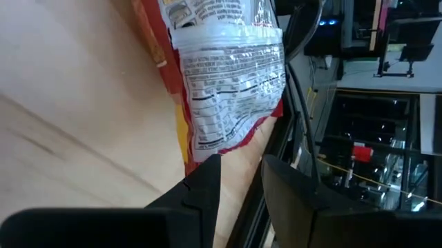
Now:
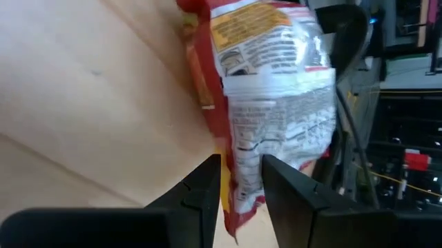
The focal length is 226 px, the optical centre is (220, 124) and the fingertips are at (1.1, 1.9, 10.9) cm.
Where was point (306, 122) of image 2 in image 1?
[257, 76]
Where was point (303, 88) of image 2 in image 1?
[250, 41]
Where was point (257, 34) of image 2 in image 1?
out of view
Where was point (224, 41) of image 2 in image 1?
out of view
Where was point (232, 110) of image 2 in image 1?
[183, 62]
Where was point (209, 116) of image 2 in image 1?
[164, 74]
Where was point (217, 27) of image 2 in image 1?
out of view
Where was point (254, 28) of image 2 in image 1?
out of view
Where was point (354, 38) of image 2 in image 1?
[307, 20]
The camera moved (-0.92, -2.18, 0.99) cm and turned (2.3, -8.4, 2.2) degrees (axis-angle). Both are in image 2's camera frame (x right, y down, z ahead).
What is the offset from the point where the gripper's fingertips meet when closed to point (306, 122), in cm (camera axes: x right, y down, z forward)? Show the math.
In image 1: (257, 76)
Lens distortion: small
Without the rotation = (257, 76) rotated by (-2.3, 8.4, -2.2) degrees = (290, 82)
Disparity in y = 82 − 122 = -40 px
Pixels from centre = 82 − 124 = -42 px
Depth = (focal length × move down − pixels from centre × move ahead) ÷ disparity = (226 × (-2.18) − (-42) × 0.99) ÷ (-40) = (-492.68 − (-41.58)) ÷ (-40) = -451.1 ÷ (-40) = 11.3 cm
Right of the camera = (x − centre x) × depth ÷ focal length = (306 − 220) × 11.3 ÷ 226 = 4.3 cm
Down from the camera = (y − centre y) × depth ÷ focal length = (122 − 124) × 11.3 ÷ 226 = -0.1 cm
From the fingertips = (right, down, depth) − fingertips = (4.3, -0.1, 11.3) − (1.1, 1.9, 10.9) = (3.2, -2.0, 0.4) cm
Would closing now pinch that exact spot? maybe
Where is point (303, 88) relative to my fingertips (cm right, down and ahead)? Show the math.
In image 1: (250, 41)
Lens distortion: small
Without the rotation = (250, 41) rotated by (-2.3, 8.4, -2.2) degrees = (281, 47)
Disparity in y = 47 − 88 = -41 px
Pixels from centre = 47 − 124 = -77 px
Depth = (focal length × move down − pixels from centre × move ahead) ÷ disparity = (226 × (-2.18) − (-77) × 0.99) ÷ (-41) = (-492.68 − (-76.23)) ÷ (-41) = -416.45 ÷ (-41) = 10.2 cm
Right of the camera = (x − centre x) × depth ÷ focal length = (303 − 220) × 10.2 ÷ 226 = 3.7 cm
Down from the camera = (y − centre y) × depth ÷ focal length = (88 − 124) × 10.2 ÷ 226 = -1.6 cm
From the fingertips = (right, down, depth) − fingertips = (3.7, -1.6, 10.2) − (1.1, 1.9, 10.9) = (2.6, -3.5, -0.7) cm
Would closing now pinch that exact spot? no
